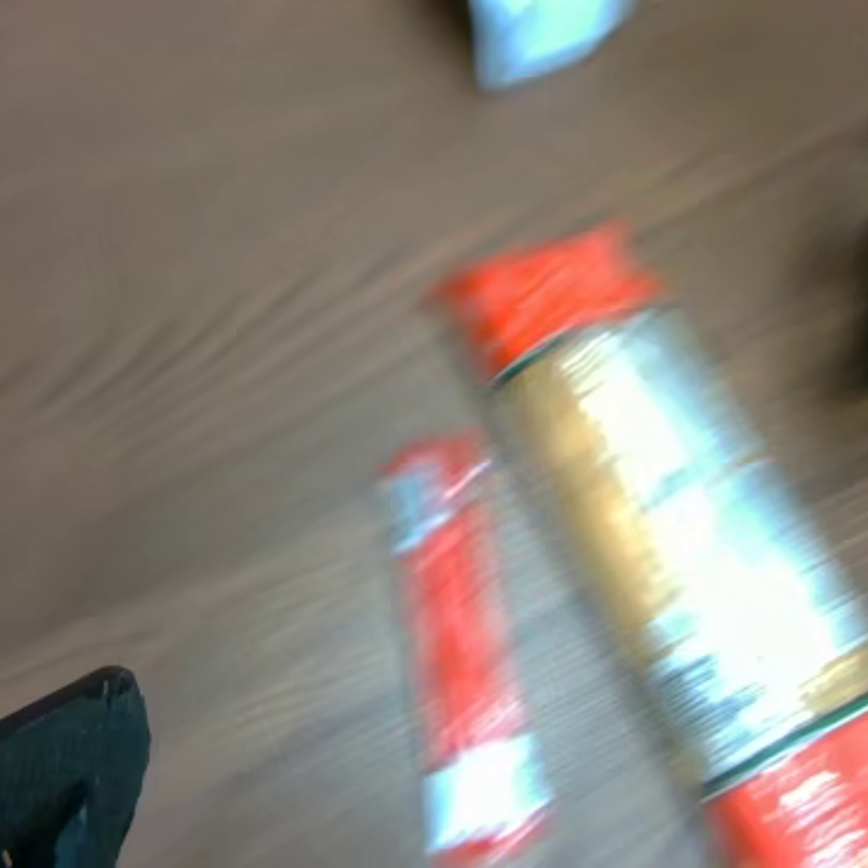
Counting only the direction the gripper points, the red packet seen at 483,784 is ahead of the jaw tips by twelve centimetres.
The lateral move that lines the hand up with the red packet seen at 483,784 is two centimetres left.
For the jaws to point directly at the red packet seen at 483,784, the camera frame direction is down.
